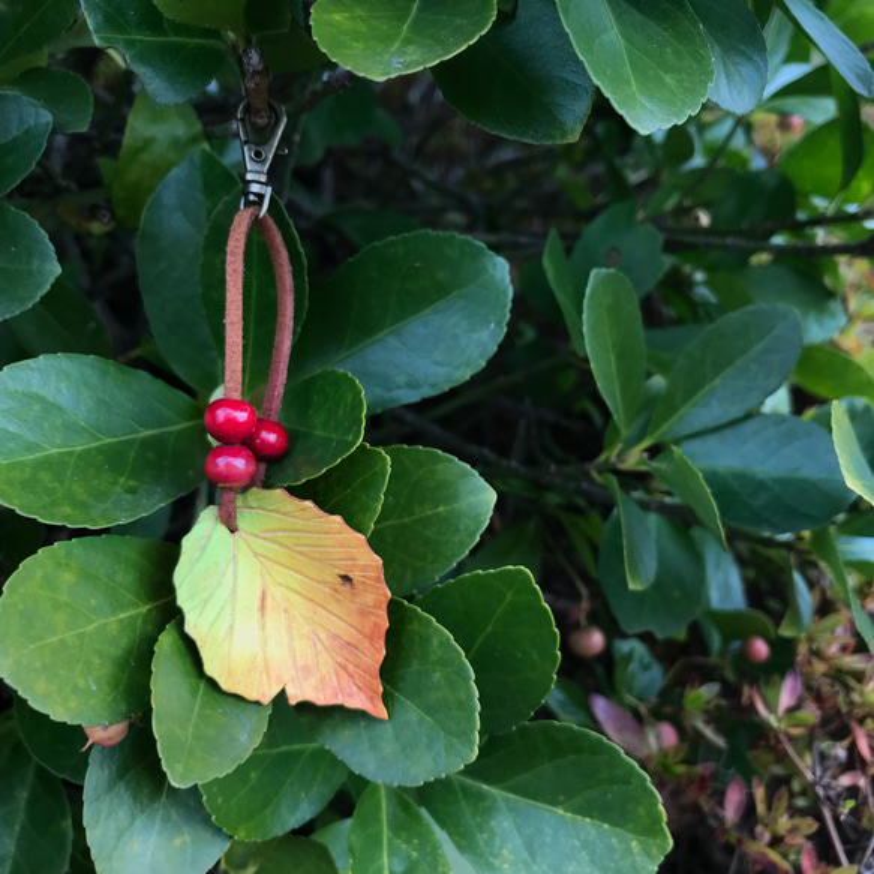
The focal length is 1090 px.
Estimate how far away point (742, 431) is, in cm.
41.0
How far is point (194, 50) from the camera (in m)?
0.32
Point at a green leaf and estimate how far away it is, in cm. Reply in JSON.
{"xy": [182, 266], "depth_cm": 35.2}
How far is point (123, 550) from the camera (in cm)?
29.8
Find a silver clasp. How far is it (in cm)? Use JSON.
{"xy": [258, 156], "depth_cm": 32.1}
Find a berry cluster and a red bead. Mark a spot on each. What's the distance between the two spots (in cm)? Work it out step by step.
Berry cluster: at (240, 442), depth: about 29.9 cm
Red bead: at (230, 420), depth: about 29.2 cm
Offset in the image plane: about 0.6 cm
Depth offset = 29.9 - 29.2 = 0.7 cm
Straight-line distance = sqrt(offset in the image plane^2 + depth offset^2) = sqrt(0.6^2 + 0.7^2) = 0.9 cm
